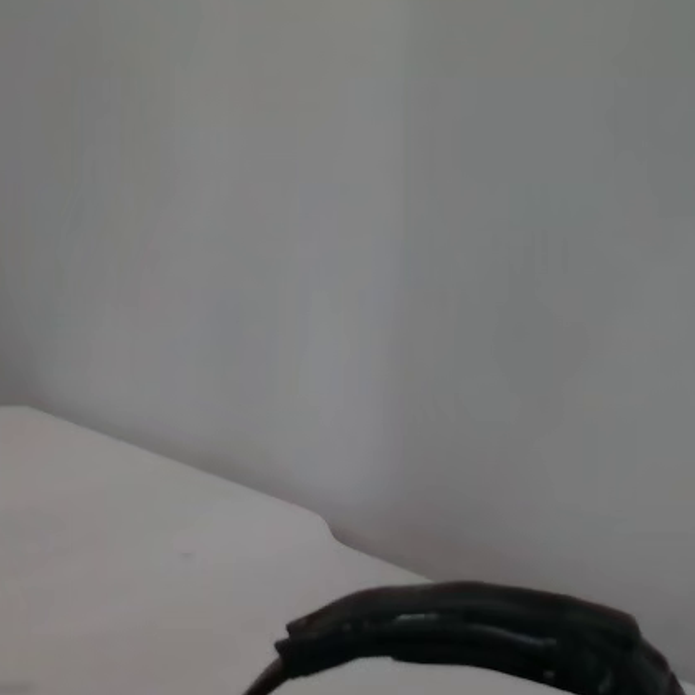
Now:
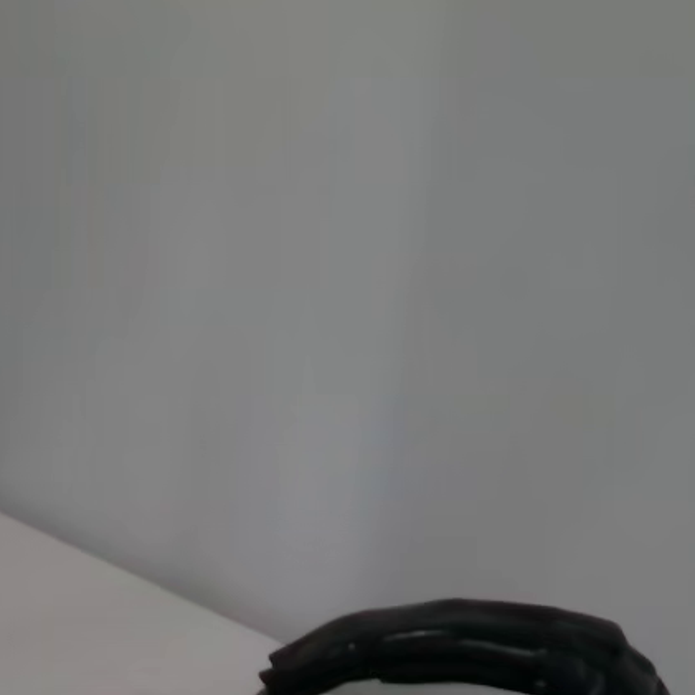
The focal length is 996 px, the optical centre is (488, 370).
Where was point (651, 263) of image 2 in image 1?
[627, 107]
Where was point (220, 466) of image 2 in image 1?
[249, 353]
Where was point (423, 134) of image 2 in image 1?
[409, 5]
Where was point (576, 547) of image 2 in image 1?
[574, 393]
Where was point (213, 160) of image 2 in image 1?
[220, 57]
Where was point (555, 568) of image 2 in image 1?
[555, 415]
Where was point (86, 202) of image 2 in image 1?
[110, 112]
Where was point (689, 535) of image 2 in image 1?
[675, 369]
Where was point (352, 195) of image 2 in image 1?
[348, 75]
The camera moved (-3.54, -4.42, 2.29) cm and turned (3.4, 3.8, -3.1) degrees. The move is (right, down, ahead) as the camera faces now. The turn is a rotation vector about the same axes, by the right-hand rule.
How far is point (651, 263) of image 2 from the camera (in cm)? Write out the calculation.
Same point in image 1: (627, 107)
Lens distortion: small
Corrected for the turn = (627, 107) rotated by (-3.4, -3.8, 3.1) degrees = (571, 177)
Parallax in y = 177 - 263 = -86 px
Pixels from centre = 177 - 370 = -193 px
Depth = (focal length * move down - pixels from centre * move ahead) / parallax = (996 * (-4.42) - (-193) * 2.29) / (-86) = (-4402.32 - (-441.97)) / (-86) = -3960.35 / (-86) = 46.1 cm
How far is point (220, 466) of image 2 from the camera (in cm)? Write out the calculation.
Same point in image 1: (249, 353)
Lens distortion: small
Corrected for the turn = (249, 353) rotated by (-3.4, -3.8, 3.1) degrees = (178, 397)
Parallax in y = 397 - 466 = -69 px
Pixels from centre = 397 - 370 = 27 px
Depth = (focal length * move down - pixels from centre * move ahead) / parallax = (996 * (-4.42) - 27 * 2.29) / (-69) = (-4402.32 - 61.83) / (-69) = -4464.15 / (-69) = 64.7 cm
